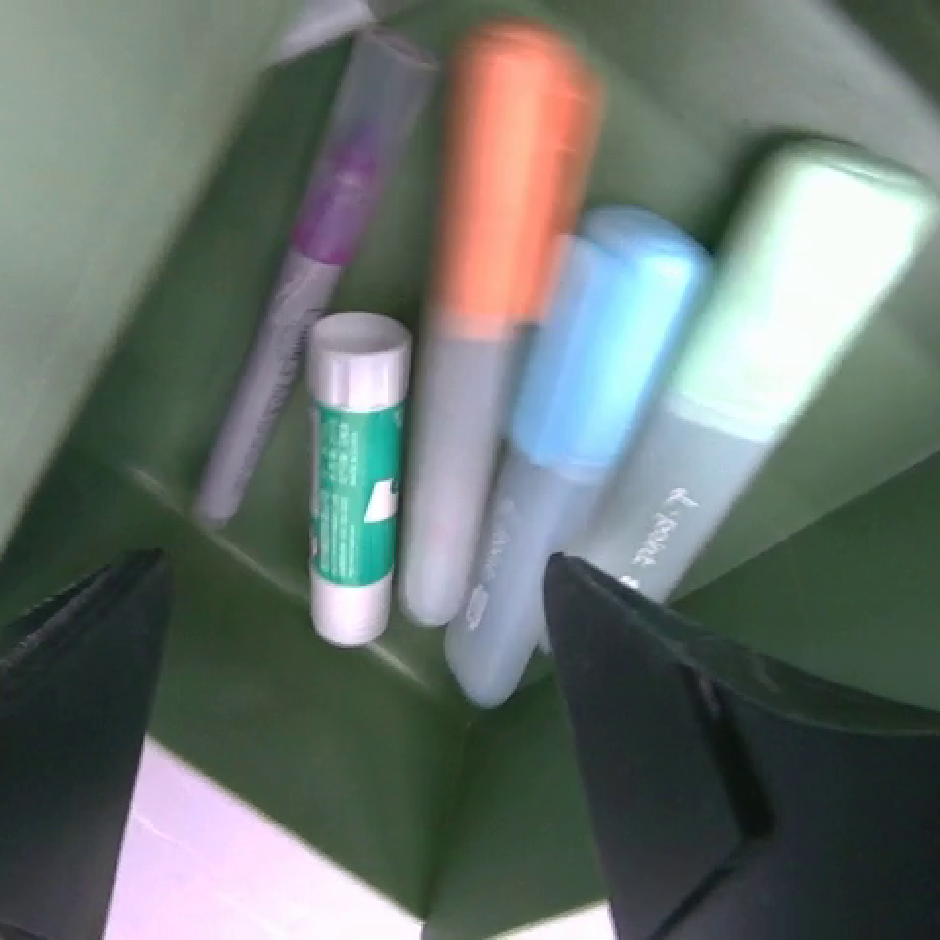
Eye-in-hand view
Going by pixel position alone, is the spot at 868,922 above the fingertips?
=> no
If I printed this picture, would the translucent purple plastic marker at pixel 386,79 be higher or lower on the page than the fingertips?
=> higher
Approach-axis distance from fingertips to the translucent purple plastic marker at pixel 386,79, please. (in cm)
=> 5 centimeters
